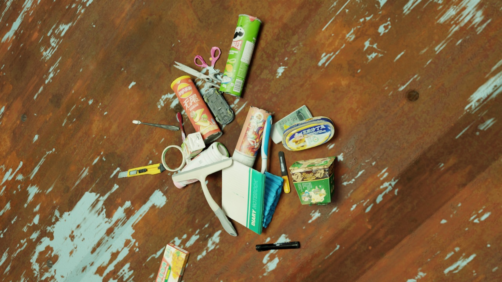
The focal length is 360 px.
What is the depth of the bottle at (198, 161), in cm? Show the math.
Opposite edges: (174, 185), (225, 146)
Physical span across the view ≈ 19.7 cm
Apparent span = √((225 − 174)² + (185 − 146)²) = 64 px
Distance from the camera = focal length × physical span ÷ apparent span = 360 × 19.7 ÷ 64 = 110.8 cm
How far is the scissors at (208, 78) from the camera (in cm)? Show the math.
Opposite edges: (173, 65), (220, 74)
Physical span across the view ≈ 15.0 cm
Apparent span = √((220 − 173)² + (74 − 65)²) = 48 px
Distance from the camera = focal length × physical span ÷ apparent span = 360 × 15.0 ÷ 48 = 112.5 cm
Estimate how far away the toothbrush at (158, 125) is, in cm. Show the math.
Opposite edges: (132, 121), (180, 129)
Physical span across the view ≈ 16.2 cm
Apparent span = √((180 − 132)² + (129 − 121)²) = 49 px
Distance from the camera = focal length × physical span ÷ apparent span = 360 × 16.2 ÷ 49 = 119.0 cm
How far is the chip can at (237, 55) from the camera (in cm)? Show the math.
Opposite edges: (251, 15), (229, 94)
Physical span across the view ≈ 24.3 cm
Apparent span = √((251 − 229)² + (94 − 15)²) = 82 px
Distance from the camera = focal length × physical span ÷ apparent span = 360 × 24.3 ÷ 82 = 106.7 cm
